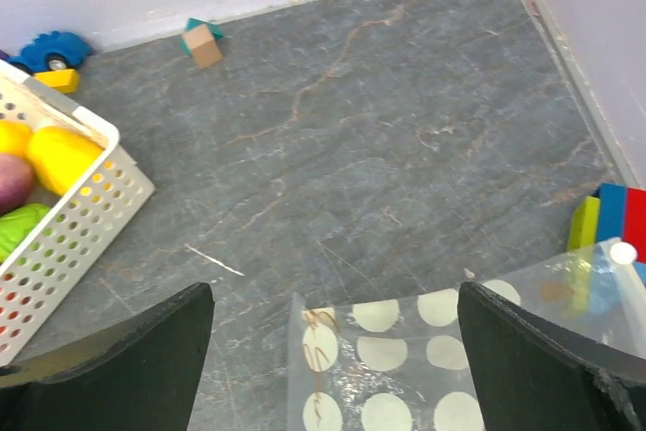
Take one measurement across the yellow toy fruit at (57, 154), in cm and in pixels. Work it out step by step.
True size ≈ 5.3 cm
Endpoints: (38, 176), (76, 134)
Size in pixels = √((76 - 38)² + (176 - 134)²) = 57 px
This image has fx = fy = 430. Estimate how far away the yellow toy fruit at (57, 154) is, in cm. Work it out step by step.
Distance = focal length · true size / size in pixels = 430 · 5.3 / 57 = 40.0 cm
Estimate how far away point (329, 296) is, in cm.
37.5
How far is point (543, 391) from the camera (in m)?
0.088
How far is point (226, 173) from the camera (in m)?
0.440
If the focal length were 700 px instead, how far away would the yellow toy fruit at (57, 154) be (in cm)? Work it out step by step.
Distance = focal length · true size / size in pixels = 700 · 5.3 / 57 = 65.1 cm
